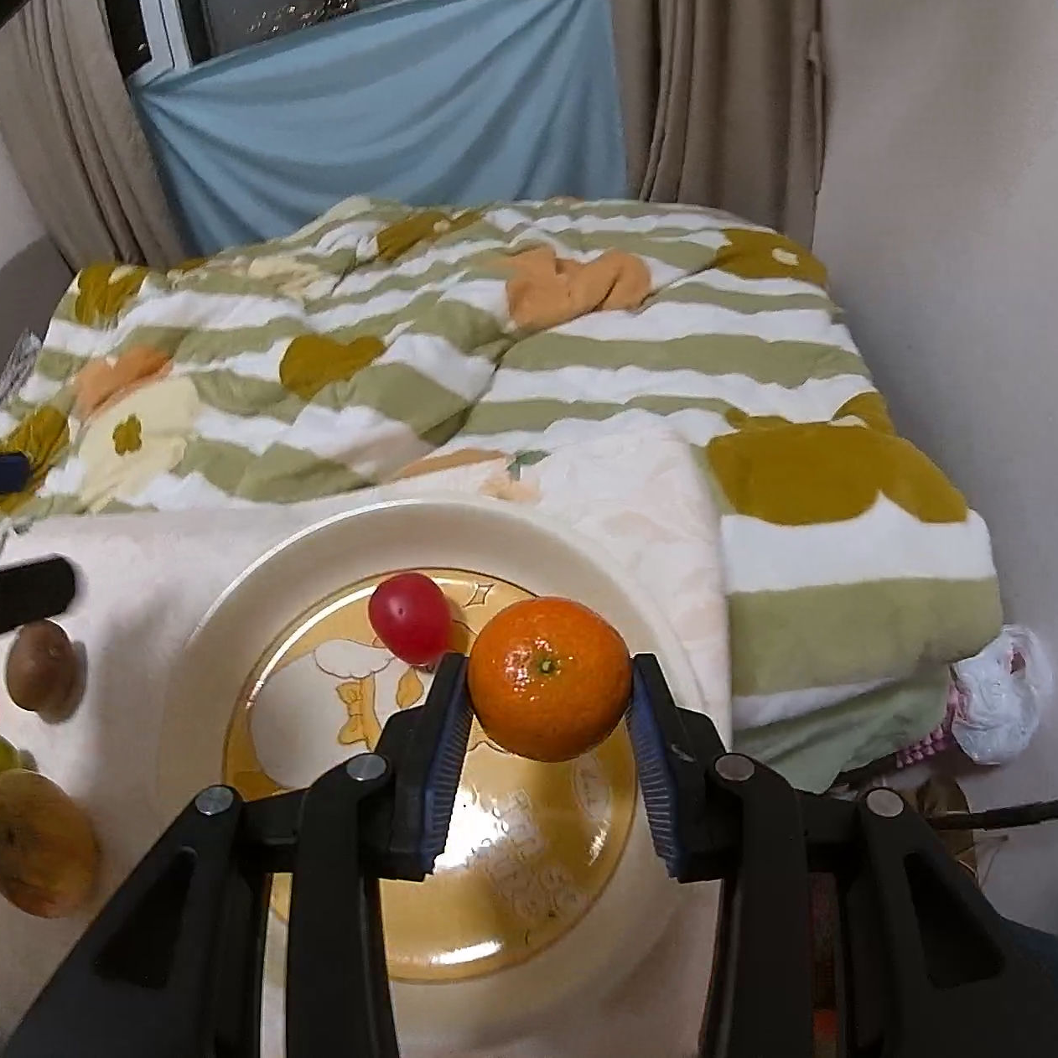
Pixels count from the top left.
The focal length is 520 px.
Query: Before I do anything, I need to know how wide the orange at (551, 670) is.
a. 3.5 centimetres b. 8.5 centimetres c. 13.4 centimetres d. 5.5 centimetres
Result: a
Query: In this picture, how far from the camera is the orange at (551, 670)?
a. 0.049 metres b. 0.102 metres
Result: b
